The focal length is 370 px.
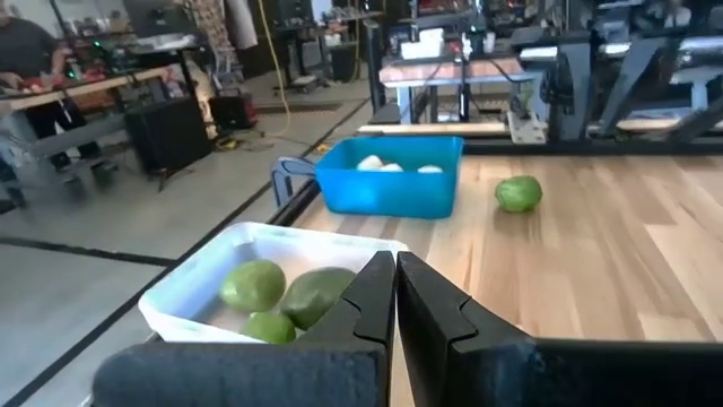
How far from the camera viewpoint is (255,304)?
1.068 feet

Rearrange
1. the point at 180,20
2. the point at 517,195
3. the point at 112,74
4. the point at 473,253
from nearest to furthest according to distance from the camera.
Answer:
the point at 473,253
the point at 517,195
the point at 112,74
the point at 180,20

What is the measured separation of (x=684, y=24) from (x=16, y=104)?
3.504 metres

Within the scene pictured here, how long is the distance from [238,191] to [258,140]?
1291mm

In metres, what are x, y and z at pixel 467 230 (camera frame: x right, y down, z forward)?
(0.121, 0.028, 0.430)

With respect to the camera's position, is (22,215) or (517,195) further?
(22,215)

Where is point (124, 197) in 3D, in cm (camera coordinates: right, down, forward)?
(-198.5, -7.6, 301.5)

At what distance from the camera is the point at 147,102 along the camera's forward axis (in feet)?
11.651

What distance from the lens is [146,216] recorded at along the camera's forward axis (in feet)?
8.651

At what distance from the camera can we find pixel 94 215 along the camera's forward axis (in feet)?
9.048

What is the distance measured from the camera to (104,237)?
240.6cm

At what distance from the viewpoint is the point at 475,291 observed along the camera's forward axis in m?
0.338

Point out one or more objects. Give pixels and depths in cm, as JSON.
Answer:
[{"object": "loose lime", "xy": [519, 193], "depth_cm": 43.4}]

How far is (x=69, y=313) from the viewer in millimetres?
1750

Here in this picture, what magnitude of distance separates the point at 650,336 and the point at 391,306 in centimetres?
30.2

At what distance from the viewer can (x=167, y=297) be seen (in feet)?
0.960

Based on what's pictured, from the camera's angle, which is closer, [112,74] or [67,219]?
[67,219]

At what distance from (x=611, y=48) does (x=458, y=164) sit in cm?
18.5
